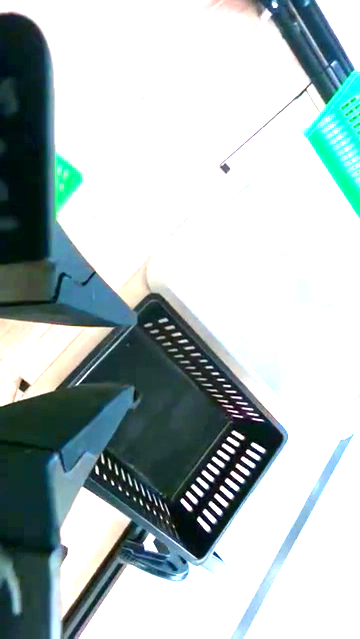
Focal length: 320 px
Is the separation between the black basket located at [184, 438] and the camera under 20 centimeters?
No.
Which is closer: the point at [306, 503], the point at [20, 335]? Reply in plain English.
Looks like the point at [20, 335].
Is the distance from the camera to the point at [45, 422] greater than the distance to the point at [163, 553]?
No.
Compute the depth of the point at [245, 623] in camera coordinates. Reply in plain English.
It's about 144.9 centimeters away.
